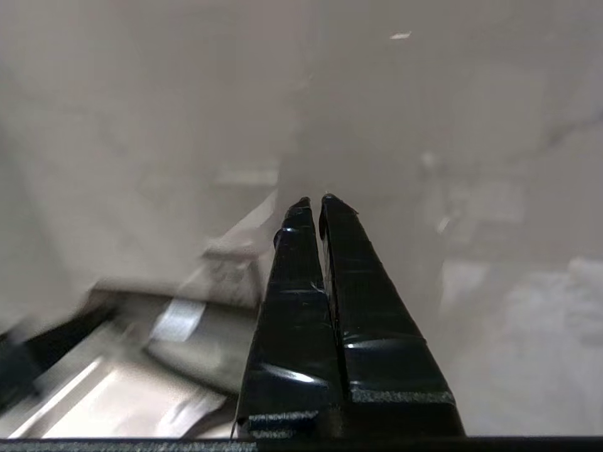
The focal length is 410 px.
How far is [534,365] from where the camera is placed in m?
0.497

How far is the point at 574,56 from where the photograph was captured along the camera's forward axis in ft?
1.106

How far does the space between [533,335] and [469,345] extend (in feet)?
0.246

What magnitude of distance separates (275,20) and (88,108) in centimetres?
32.8

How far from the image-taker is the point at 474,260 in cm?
46.3

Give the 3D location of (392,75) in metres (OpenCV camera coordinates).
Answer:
(0.090, -0.149, 0.404)

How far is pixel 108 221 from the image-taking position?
0.687m

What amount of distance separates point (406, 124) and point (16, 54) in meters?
0.577

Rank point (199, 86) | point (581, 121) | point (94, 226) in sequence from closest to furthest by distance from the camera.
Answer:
point (581, 121) < point (199, 86) < point (94, 226)

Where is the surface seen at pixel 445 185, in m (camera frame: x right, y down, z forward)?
(0.153, -0.043, 0.437)

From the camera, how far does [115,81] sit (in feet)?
1.776

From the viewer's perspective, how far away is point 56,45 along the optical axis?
21.71 inches

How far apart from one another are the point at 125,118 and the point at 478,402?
62.7 cm

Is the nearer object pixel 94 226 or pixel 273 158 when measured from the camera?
pixel 273 158

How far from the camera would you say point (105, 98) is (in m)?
0.561

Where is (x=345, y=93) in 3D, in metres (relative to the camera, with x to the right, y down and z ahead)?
(0.047, -0.140, 0.432)

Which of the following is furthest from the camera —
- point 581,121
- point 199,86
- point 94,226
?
point 94,226

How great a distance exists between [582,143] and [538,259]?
12.7cm

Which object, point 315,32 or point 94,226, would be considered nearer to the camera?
point 315,32

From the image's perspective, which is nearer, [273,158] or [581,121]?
[581,121]

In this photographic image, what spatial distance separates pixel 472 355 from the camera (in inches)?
20.63

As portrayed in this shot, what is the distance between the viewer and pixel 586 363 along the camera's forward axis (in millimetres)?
469

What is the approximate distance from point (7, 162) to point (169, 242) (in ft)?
1.185
